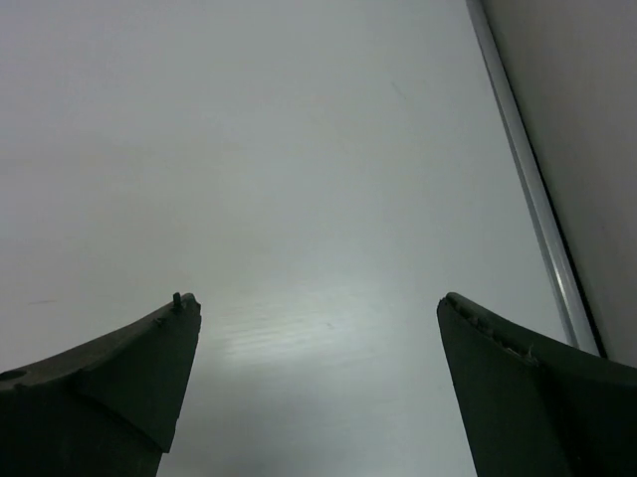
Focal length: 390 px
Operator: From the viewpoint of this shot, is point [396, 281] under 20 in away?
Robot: yes
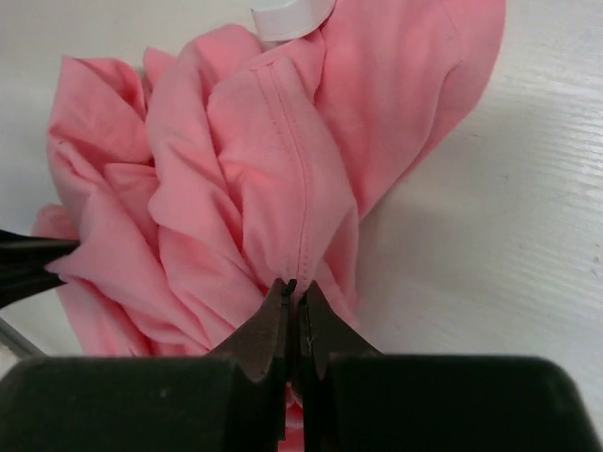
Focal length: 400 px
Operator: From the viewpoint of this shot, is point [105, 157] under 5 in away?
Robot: no
